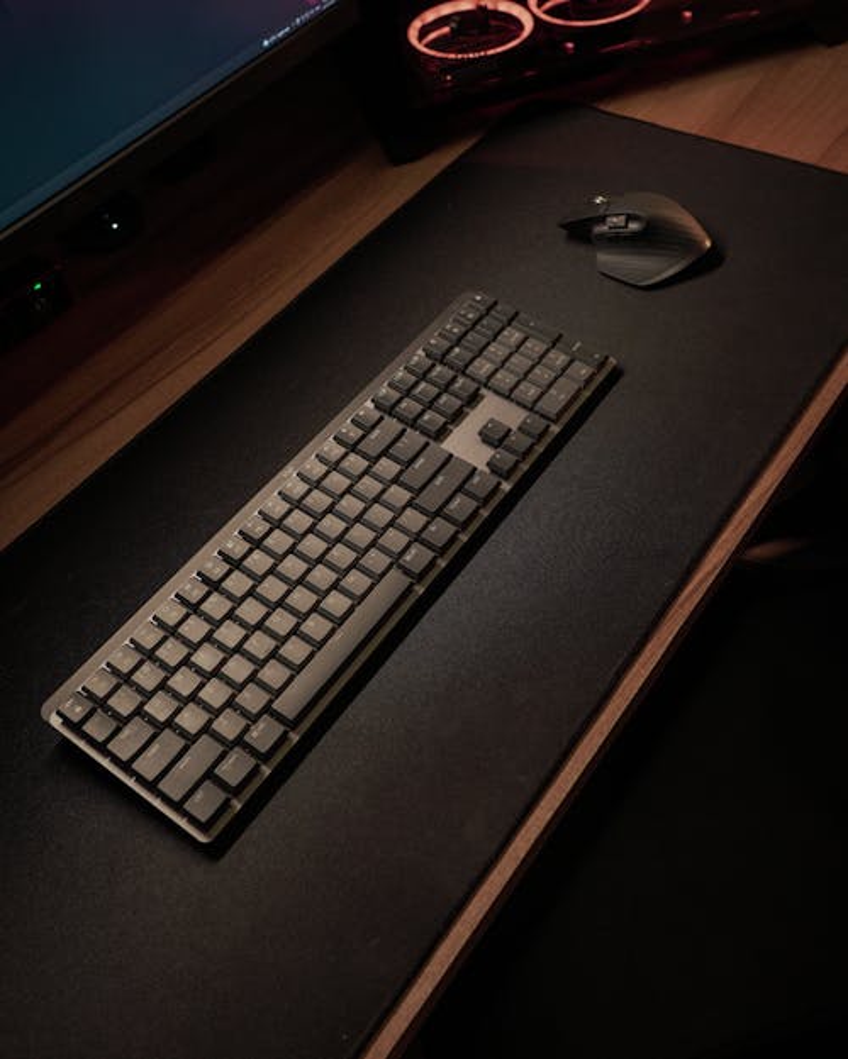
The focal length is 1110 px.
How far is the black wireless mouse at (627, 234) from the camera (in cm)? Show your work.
Opposite edges: (597, 196), (673, 281)
Physical size ≈ 9.0 cm
Size in pixels = √((673 - 597)² + (281 - 196)²) = 114 px
Depth = focal length · physical size / size in pixels = 1110 · 9.0 / 114 = 87.6 cm
